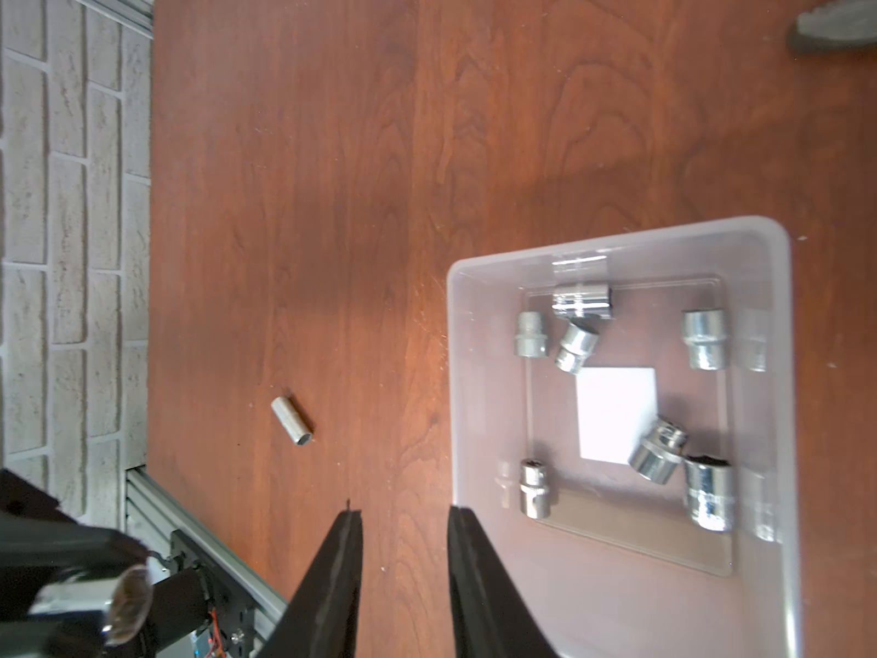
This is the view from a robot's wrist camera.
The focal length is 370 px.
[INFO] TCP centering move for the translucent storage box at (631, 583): 11 cm right / 10 cm down
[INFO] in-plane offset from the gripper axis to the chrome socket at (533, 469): 7 cm right / 7 cm down
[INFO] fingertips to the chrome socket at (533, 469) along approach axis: 8 cm
